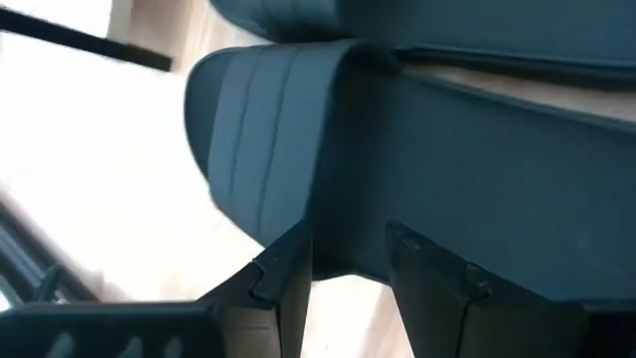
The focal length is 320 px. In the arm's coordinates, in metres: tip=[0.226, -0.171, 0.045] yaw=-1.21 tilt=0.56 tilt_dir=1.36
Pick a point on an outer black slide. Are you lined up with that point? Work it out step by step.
Outer black slide: at (417, 170)
Where the gripper would land: (376, 224)
Error right in the image ≈ 0.016 m
Error up in the image ≈ 0.022 m
Image right, in the arm's axes = (cos(yaw), sin(yaw)) = (cos(-1.21), sin(-1.21)) = (0.353, -0.936)
Image up, in the arm's axes = (-sin(yaw), cos(yaw)) = (0.936, 0.353)
Move = error right * image right + error up * image up = 0.016 * (0.353, -0.936) + 0.022 * (0.936, 0.353) = (0.026, -0.007) m
New position = tip + move = (0.226, -0.171) + (0.026, -0.007) = (0.252, -0.178) m
Distance to move = sqrt(0.026^2 + (-0.007)^2) = 0.027 m
Lined up (within 0.02 m)? 0.027 >= 0.02, so no
